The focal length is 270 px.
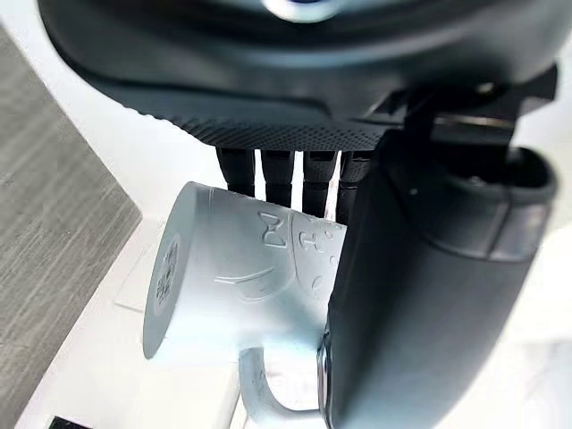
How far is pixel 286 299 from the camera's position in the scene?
9.0cm

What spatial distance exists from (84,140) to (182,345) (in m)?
1.16

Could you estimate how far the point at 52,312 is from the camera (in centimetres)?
99.1

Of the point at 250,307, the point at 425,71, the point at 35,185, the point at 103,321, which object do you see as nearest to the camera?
the point at 425,71

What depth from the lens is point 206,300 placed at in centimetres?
8.1

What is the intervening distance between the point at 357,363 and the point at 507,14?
6.9cm

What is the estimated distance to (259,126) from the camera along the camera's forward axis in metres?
0.07

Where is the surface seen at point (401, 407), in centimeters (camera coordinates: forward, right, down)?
(6.2, 2.4, 4.2)

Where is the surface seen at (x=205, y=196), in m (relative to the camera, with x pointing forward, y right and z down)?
(0.090, -0.032, -0.010)

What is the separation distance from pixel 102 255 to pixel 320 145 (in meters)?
1.40

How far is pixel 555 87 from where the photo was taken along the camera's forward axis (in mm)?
47

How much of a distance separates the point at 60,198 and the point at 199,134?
3.735ft

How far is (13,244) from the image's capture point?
0.79 meters

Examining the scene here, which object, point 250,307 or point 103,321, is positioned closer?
point 250,307

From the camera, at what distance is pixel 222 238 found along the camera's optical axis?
0.09 meters

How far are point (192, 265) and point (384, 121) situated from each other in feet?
0.21

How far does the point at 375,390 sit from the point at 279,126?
0.230ft

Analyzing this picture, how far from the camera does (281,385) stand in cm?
9.8

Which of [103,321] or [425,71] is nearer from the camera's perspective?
[425,71]

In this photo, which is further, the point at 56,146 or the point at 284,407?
the point at 56,146

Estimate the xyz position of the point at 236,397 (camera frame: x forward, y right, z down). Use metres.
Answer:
(0.972, -0.230, 0.627)

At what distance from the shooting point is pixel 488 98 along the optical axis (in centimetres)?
4.6

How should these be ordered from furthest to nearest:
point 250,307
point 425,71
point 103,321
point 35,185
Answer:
point 103,321, point 35,185, point 250,307, point 425,71
